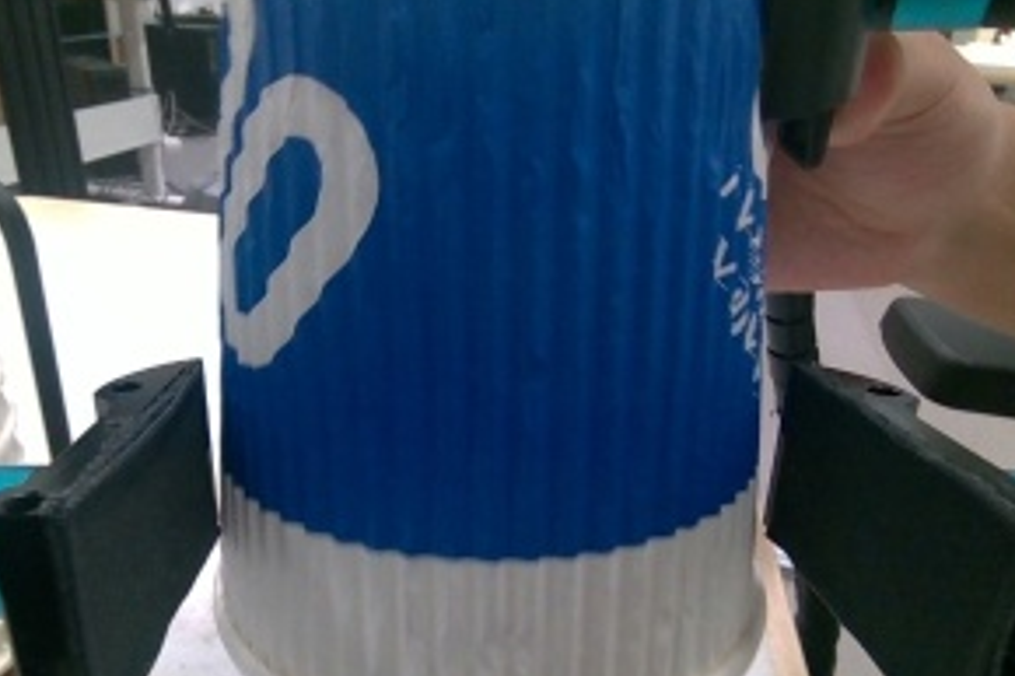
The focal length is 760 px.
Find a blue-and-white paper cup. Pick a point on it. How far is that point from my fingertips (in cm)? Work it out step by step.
Where the fingertips would meet: pixel (493, 440), depth ≈ 11.2 cm
Blue-and-white paper cup: pixel (491, 600), depth ≈ 8.5 cm
Forward = object depth - fingertip depth = 8.5 - 11.2 = -2.7 cm
Right of the fingertips ≈ -0.3 cm
Down from the fingertips ≈ 1.6 cm
Total distance = √(forward² + right² + down²) = √((-2.7)² + (-0.3)² + 1.6²) = 3.2 cm
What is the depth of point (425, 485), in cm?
8.3
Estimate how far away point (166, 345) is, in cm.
38.8
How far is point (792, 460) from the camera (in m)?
0.100
